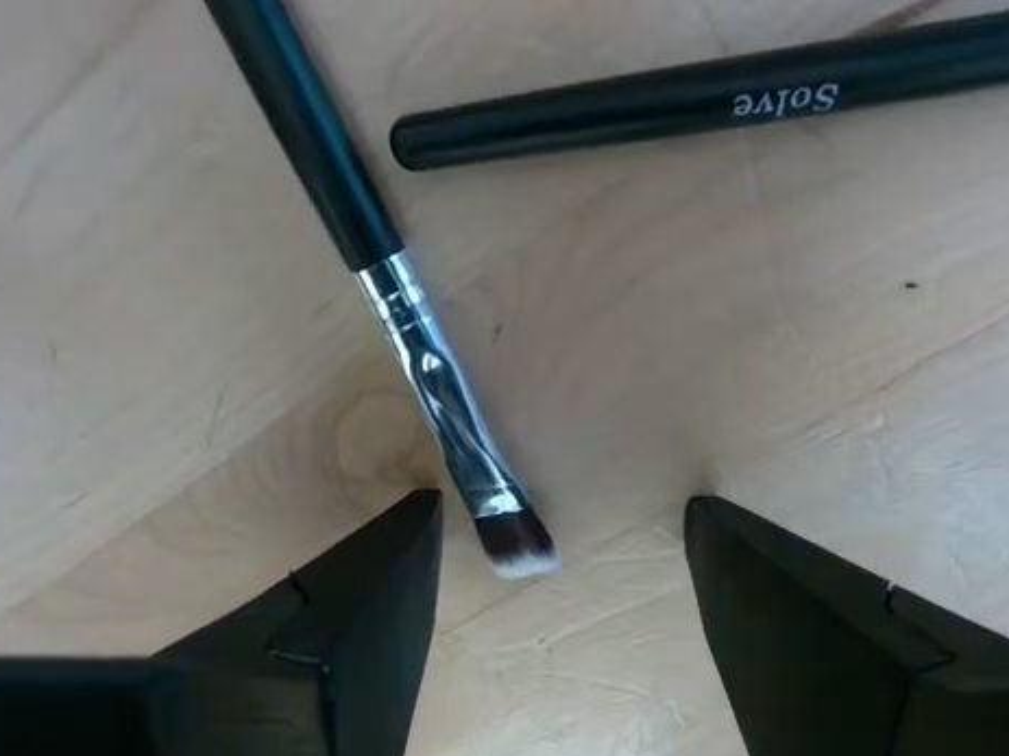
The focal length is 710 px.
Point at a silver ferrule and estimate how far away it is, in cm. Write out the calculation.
Position in the image: (484, 482)
Edge pixels: (379, 265), (501, 513)
Apparent size = √((501 - 379)² + (513 - 265)²) = 276 px
Actual size ≈ 3.6 cm
Depth = focal length × actual size / apparent size = 710 × 3.6 / 276 = 9.3 cm
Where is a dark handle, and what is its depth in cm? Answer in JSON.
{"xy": [829, 77], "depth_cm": 7.1}
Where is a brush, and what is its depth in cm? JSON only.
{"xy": [310, 133], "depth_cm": 7.5}
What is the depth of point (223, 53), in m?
0.073
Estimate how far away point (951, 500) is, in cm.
8.9
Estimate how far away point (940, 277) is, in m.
0.078
